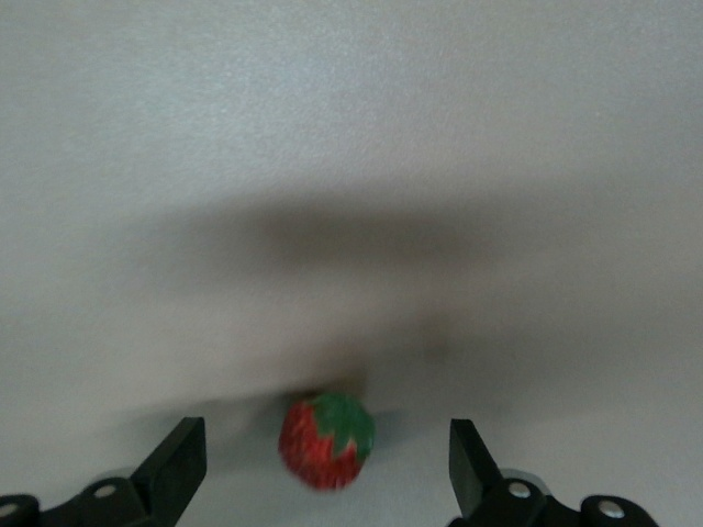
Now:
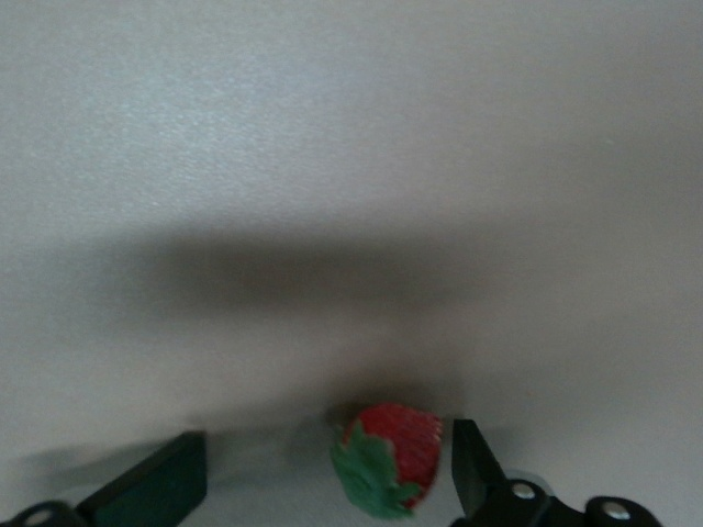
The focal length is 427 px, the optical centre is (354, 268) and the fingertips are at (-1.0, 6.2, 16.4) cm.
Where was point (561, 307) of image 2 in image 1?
[560, 276]
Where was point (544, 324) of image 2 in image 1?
[541, 292]
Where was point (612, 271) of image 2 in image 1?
[613, 240]
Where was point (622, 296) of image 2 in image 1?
[622, 266]
